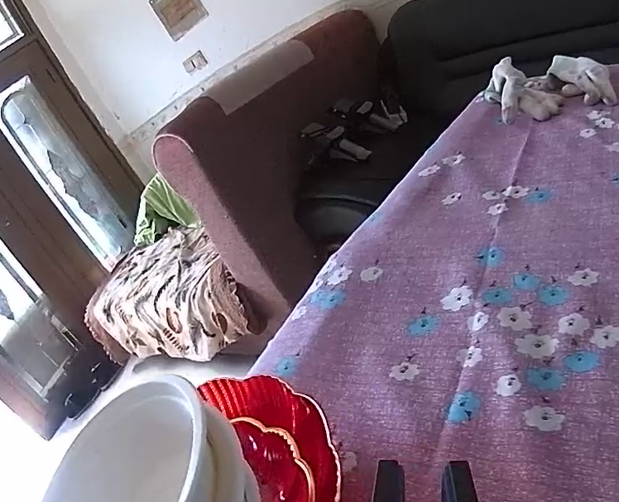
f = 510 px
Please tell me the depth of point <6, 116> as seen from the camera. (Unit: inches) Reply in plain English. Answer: Point <6, 116> is at a depth of 109.6 inches.
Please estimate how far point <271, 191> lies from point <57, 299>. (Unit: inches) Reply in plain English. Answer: Point <271, 191> and point <57, 299> sit about 82.1 inches from each other.
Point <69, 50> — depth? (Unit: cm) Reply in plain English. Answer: Point <69, 50> sits 301.9 centimeters from the camera.
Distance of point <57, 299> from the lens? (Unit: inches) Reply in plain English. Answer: In camera coordinates, point <57, 299> has a depth of 114.6 inches.
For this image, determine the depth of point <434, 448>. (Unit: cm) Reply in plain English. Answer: Point <434, 448> has a depth from the camera of 27.2 centimeters.
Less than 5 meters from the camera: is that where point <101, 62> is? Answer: Yep
